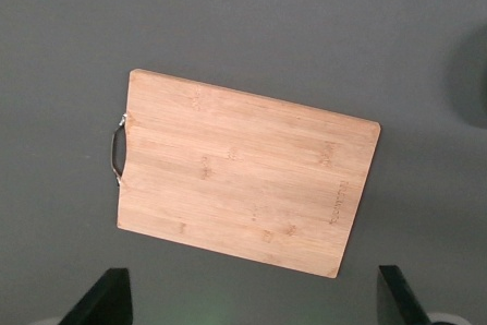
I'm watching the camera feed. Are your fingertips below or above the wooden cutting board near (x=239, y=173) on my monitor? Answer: Below.
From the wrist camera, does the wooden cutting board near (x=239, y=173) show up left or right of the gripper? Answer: Left.
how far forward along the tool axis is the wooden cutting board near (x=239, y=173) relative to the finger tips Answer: 0.409 meters.
